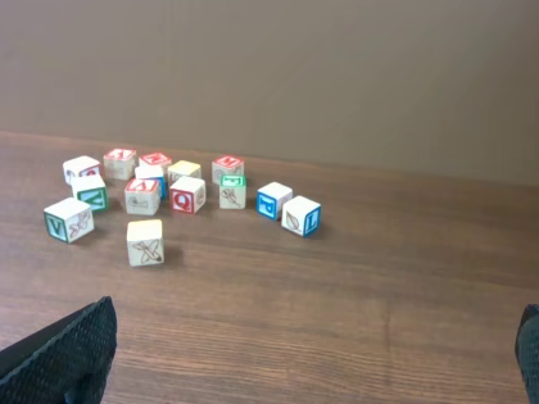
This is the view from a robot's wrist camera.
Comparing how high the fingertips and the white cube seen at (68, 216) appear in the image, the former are lower.
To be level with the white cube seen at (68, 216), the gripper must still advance 0.270 m.
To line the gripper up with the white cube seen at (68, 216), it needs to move 0.240 m to the left.
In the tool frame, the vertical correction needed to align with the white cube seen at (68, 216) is 0.132 m down.
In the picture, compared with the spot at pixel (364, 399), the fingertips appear higher.
